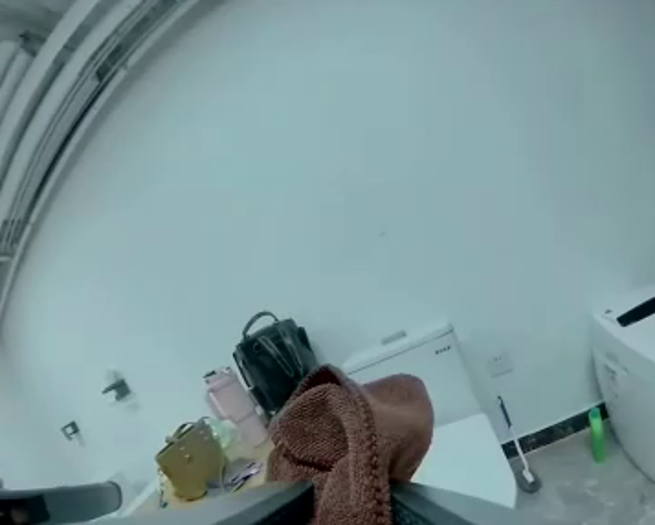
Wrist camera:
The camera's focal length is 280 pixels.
Taking depth into account, what's the distance between point <351, 333> and point <593, 252>, in mm? Digits only.

952

What depth would a depth sensor at the camera report for point <351, 333>, in mm? Digits only.

994

Which is nearer to the camera, would you say: point <248, 149> or point <593, 252>?

point <593, 252>

